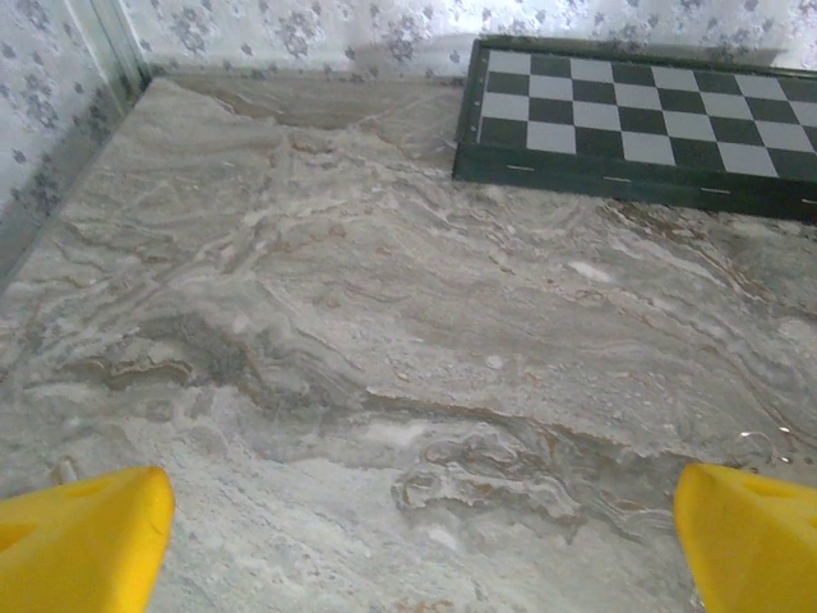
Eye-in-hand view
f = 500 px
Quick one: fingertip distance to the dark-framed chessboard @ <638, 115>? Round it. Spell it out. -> forty-five centimetres
